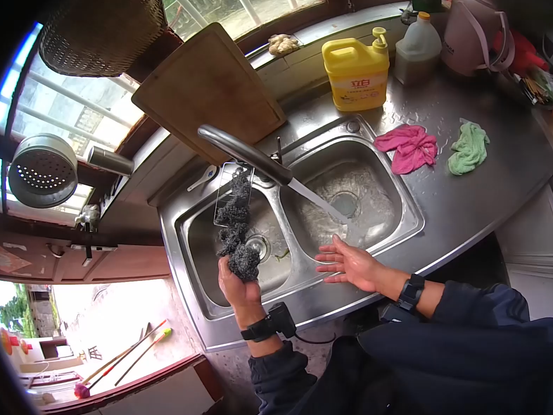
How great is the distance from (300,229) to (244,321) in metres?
0.381

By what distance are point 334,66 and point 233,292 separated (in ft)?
1.657

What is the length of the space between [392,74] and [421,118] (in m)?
0.178

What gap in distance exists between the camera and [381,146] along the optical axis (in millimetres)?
507

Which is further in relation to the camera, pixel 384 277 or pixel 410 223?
pixel 410 223

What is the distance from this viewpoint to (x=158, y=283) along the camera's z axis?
190.6 centimetres

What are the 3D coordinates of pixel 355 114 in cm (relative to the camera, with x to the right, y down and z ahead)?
(21.7, -26.8, 54.7)

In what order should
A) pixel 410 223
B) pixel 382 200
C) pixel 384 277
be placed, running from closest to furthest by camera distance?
pixel 384 277
pixel 410 223
pixel 382 200

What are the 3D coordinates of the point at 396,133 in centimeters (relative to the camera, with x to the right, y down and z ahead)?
(31.0, -20.1, 48.7)

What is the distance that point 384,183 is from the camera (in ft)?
2.066

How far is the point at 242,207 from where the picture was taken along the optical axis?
1.438ft

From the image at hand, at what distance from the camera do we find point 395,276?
323mm

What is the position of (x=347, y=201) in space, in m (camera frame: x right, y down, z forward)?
(0.234, -0.022, 0.688)

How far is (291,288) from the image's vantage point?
556 millimetres

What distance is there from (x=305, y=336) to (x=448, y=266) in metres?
1.182

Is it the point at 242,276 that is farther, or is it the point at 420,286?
the point at 242,276

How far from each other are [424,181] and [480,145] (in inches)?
9.00

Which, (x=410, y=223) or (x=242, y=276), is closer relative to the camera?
(x=242, y=276)

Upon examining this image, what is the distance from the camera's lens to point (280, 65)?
0.474 meters

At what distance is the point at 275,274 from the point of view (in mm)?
764

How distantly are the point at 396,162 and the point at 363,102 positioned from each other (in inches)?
7.17

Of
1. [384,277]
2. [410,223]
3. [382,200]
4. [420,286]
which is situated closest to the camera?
[420,286]

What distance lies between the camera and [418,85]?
1.663 feet
